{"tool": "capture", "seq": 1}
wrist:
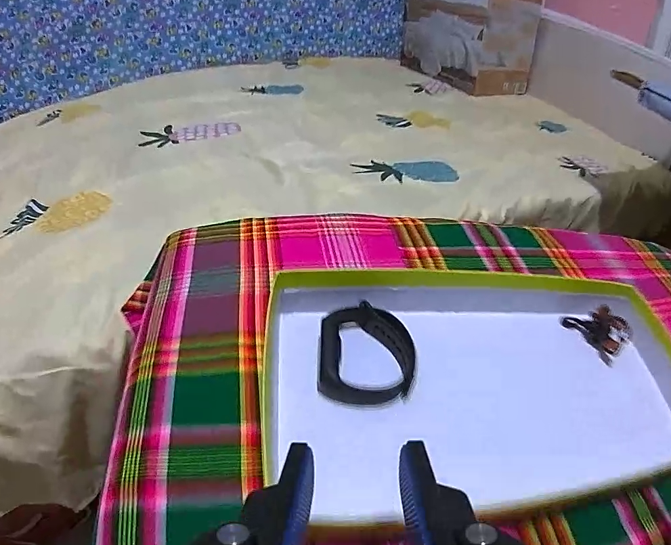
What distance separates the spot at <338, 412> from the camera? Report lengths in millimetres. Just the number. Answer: 208
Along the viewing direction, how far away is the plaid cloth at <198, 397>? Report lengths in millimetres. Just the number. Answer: 209
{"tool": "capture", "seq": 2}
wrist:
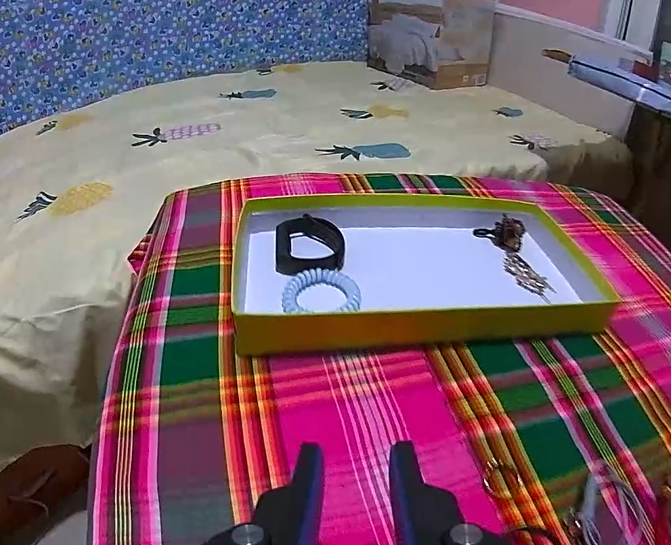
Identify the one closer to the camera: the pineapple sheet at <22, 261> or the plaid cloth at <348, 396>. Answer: plaid cloth
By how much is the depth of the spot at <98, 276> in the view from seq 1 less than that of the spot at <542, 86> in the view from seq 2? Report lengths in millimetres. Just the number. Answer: 914
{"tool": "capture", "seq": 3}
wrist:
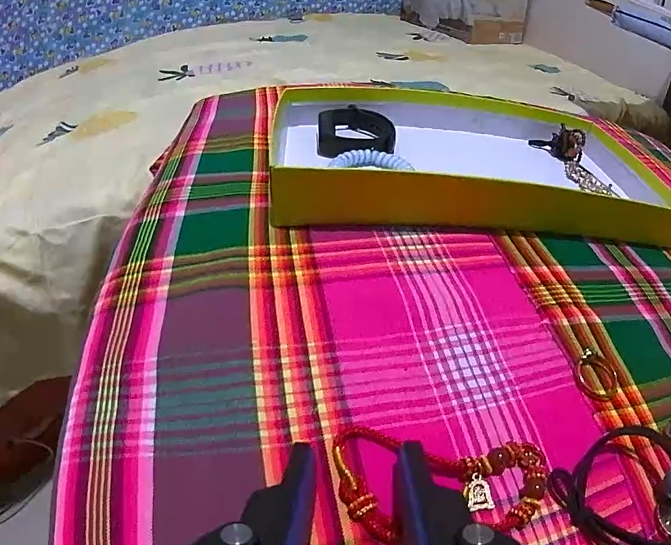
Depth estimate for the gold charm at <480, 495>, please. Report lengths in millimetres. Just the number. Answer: 112
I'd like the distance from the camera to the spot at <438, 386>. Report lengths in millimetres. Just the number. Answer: 144
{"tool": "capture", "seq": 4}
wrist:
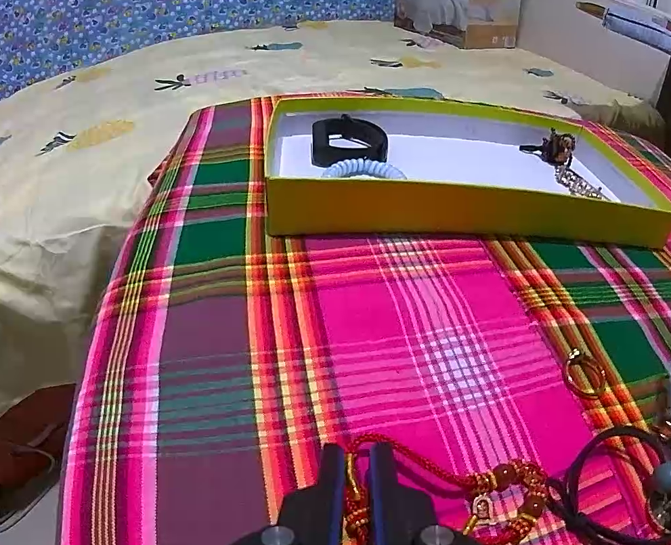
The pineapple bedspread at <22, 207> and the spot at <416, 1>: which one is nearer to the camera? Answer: pineapple bedspread at <22, 207>
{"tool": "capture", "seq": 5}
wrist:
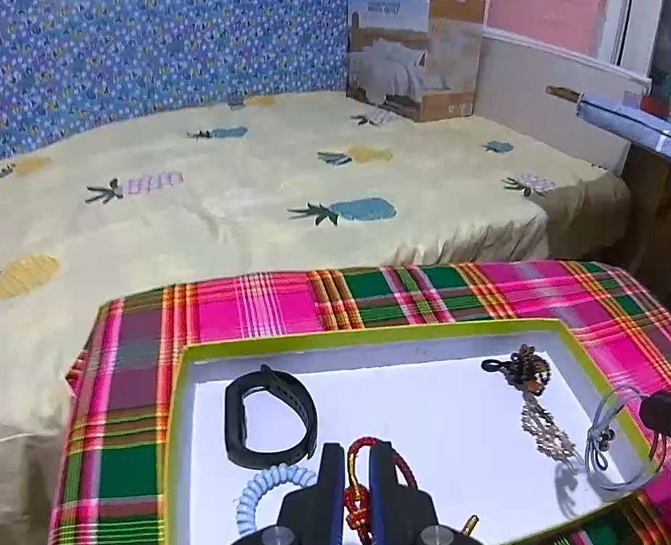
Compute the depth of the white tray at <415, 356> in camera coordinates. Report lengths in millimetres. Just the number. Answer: 285
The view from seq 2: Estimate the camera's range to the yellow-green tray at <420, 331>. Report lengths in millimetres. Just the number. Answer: 252
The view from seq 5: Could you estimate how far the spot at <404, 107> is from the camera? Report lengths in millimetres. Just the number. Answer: 1353
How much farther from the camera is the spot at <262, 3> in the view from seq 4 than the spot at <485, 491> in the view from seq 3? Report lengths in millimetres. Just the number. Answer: 1098
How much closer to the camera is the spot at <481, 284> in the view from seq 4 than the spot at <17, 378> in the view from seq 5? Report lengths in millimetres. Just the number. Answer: 134
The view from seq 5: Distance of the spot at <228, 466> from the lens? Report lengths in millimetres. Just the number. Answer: 211
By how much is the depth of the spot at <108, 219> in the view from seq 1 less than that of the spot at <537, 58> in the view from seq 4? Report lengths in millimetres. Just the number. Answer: 793
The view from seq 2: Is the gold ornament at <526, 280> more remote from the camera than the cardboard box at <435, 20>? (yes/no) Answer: no
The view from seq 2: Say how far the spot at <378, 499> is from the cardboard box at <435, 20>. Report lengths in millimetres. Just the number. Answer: 1484
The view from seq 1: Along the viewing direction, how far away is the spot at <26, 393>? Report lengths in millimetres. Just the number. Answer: 296
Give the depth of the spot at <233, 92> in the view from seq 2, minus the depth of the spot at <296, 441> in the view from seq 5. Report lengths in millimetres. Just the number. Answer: 938
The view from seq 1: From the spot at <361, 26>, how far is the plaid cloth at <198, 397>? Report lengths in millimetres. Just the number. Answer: 1488
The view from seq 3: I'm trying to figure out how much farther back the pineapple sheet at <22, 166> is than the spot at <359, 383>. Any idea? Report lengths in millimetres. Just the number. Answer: 314
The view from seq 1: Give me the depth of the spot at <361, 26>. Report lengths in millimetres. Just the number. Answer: 1325
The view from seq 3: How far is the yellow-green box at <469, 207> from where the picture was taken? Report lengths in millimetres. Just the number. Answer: 209
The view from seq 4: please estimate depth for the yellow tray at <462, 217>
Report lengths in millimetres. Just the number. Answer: 219
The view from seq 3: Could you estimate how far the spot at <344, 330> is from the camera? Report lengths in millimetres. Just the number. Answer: 162
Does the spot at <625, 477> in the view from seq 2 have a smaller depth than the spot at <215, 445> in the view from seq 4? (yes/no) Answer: no
